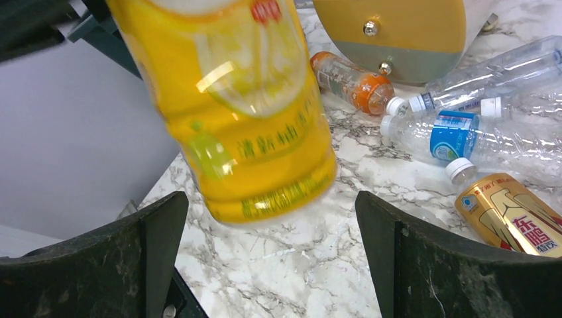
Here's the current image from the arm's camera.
Suppose the orange bottle near (360, 86) and the yellow bottle near (219, 52) swapped positions. From the camera's view, which side of the orange bottle near (360, 86) would the yellow bottle near (219, 52) sit on, right or left? -> right
If motion from the yellow bottle near (219, 52)'s position to the orange bottle near (360, 86)'s position continued one more equal step, would it end up to the right or left of the orange bottle near (360, 86)? -> right
If you swept your eyes down from the top edge of the picture, which of the orange bottle near (360, 86) or the marble would you come to first? -> the orange bottle
With fake shallow focus locked on the nearest part of the scene, which of the marble or the yellow bottle near (219, 52) would look crisper? -> the yellow bottle
If paint floods the photo upward from the bottom, does the marble stay clear of it longer than the yellow bottle near (219, 52)? -> no
